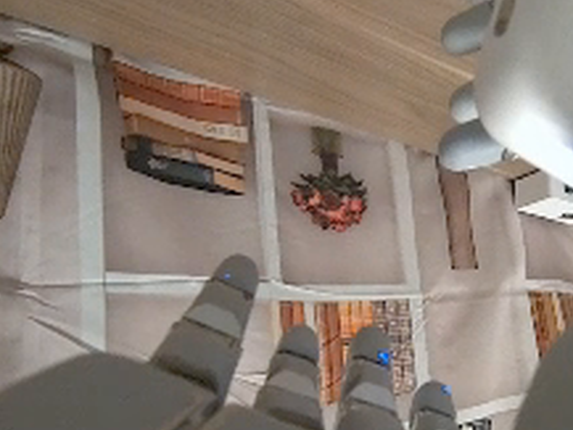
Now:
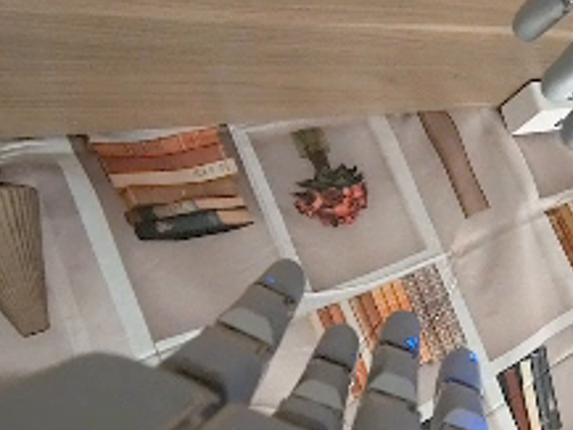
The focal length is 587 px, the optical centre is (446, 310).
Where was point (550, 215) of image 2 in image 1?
[532, 296]
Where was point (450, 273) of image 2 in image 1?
[420, 314]
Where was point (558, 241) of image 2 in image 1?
[532, 324]
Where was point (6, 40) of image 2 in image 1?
out of view
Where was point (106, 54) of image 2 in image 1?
out of view
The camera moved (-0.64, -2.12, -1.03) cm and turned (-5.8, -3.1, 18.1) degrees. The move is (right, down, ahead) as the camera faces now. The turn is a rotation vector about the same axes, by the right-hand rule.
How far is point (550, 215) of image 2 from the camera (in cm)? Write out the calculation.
Match in image 1: (532, 296)
Lens distortion: small, but non-square pixels can throw off triangulation
Estimated depth ≈ 87.5 cm
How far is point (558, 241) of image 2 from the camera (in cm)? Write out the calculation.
Match in image 1: (532, 324)
Lens distortion: small
Without the rotation = (532, 324) rotated by (5.8, 3.1, -18.1) degrees = (555, 232)
Shift in y = 232 − 241 = -9 px, too small to triangulate
Estimated depth ≈ 86.7 cm
